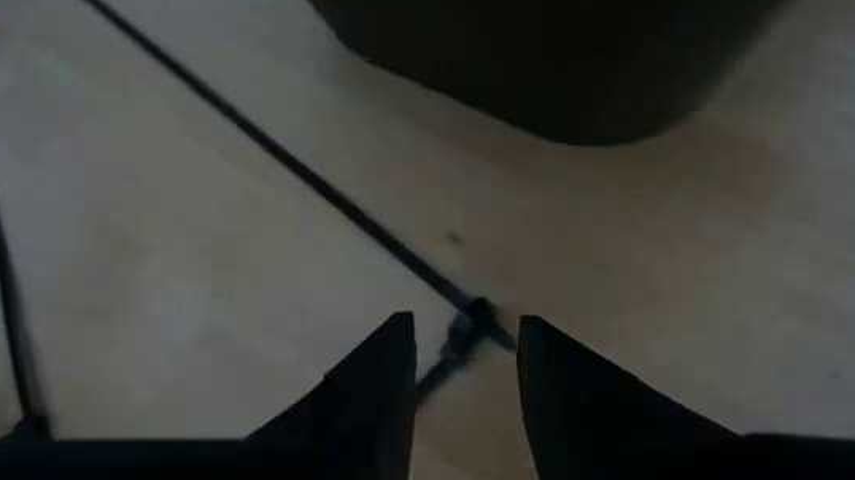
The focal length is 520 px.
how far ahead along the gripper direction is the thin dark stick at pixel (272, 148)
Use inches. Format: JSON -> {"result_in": 3.6}
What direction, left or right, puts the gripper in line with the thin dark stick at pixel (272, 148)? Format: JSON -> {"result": "left"}
